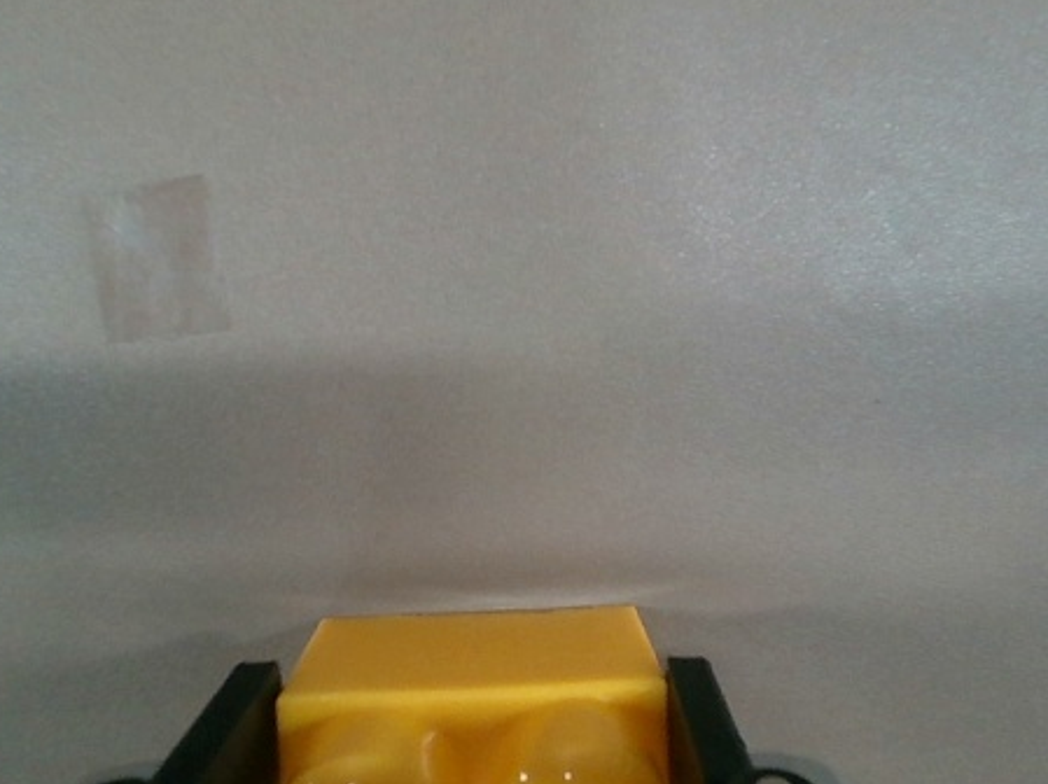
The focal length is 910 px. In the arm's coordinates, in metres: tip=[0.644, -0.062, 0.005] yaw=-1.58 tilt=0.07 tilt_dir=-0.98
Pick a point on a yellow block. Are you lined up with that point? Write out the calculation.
Yellow block: at (472, 766)
Going straight down, the gripper lands at: (475, 697)
Offset right in the image ~ 0.000 m
Offset up in the image ~ -0.001 m
Image right, in the arm's axes = (cos(yaw), sin(yaw)) = (cos(-1.58), sin(-1.58)) = (-0.009, -1.000)
Image up, in the arm's axes = (-sin(yaw), cos(yaw)) = (1.000, -0.009)
Move = offset right * image right + offset up * image up = 0.000 * (-0.009, -1.000) + (-0.001) * (1.000, -0.009) = (-0.001, 0.000) m
Goal = tip + move = (0.644, -0.062) + (-0.001, 0.000) = (0.643, -0.062) m
Distance to move = sqrt((-0.001)**2 + 0.000**2) = 0.001 m
Lined up (within 0.02 m)? 0.001 < 0.02, so yes
